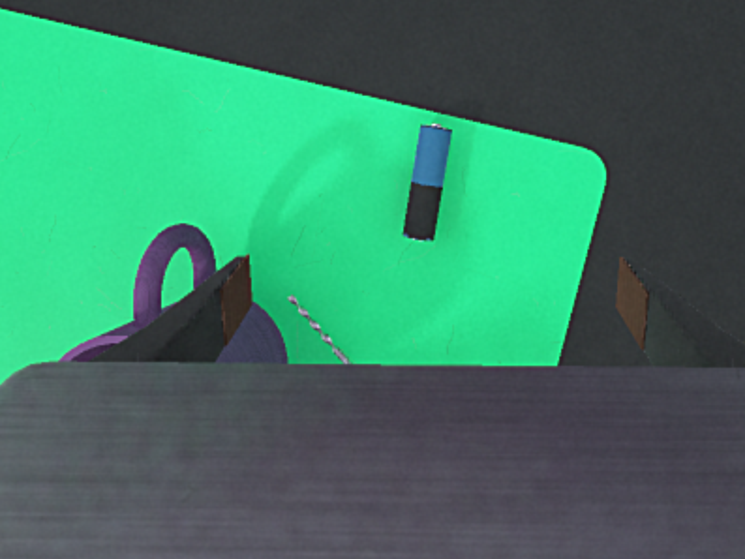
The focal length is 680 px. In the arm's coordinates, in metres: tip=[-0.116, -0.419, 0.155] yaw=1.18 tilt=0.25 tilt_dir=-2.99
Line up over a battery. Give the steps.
Battery: pixel (426, 182)
Where the gripper would land: (473, 223)
Offset right in the image ≈ -0.019 m
Offset up in the image ≈ 0.018 m
Image right, in the arm's axes = (cos(yaw), sin(yaw)) = (cos(1.18), sin(1.18)) = (0.381, 0.925)
Image up, in the arm's axes = (-sin(yaw), cos(yaw)) = (-0.925, 0.381)
Move = offset right * image right + offset up * image up = -0.019 * (0.381, 0.925) + 0.018 * (-0.925, 0.381) = (-0.024, -0.011) m
Goal = tip + move = (-0.116, -0.419) + (-0.024, -0.011) = (-0.140, -0.430) m
Distance to move = sqrt((-0.024)^2 + (-0.011)^2) = 0.026 m
Already lined up (within 0.02 m)? 0.026 >= 0.02, so no
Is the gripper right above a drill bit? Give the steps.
Drill bit: pixel (316, 327)
Where the gripper would land: (473, 223)
Offset right in the image ≈ -0.073 m
Offset up in the image ≈ -0.049 m
Image right, in the arm's axes = (cos(yaw), sin(yaw)) = (cos(1.18), sin(1.18)) = (0.381, 0.925)
Image up, in the arm's axes = (-sin(yaw), cos(yaw)) = (-0.925, 0.381)
Move = offset right * image right + offset up * image up = -0.073 * (0.381, 0.925) + (-0.049) * (-0.925, 0.381) = (0.018, -0.086) m
Goal = tip + move = (-0.116, -0.419) + (0.018, -0.086) = (-0.098, -0.505) m
Distance to move = sqrt(0.018^2 + (-0.086)^2) = 0.088 m
Lined up (within 0.02 m)? 0.088 >= 0.02, so no
